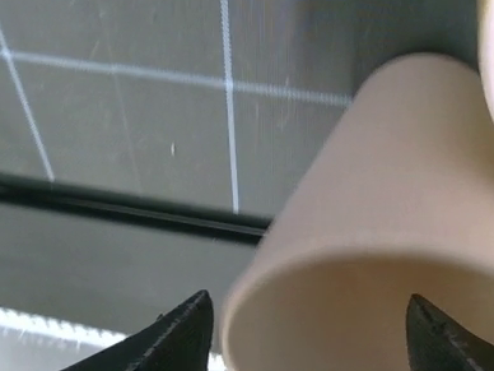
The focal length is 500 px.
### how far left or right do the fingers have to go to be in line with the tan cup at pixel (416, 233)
2.1 centimeters to the right

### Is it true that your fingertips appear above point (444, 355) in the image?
yes

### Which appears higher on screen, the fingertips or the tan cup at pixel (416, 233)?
the tan cup at pixel (416, 233)

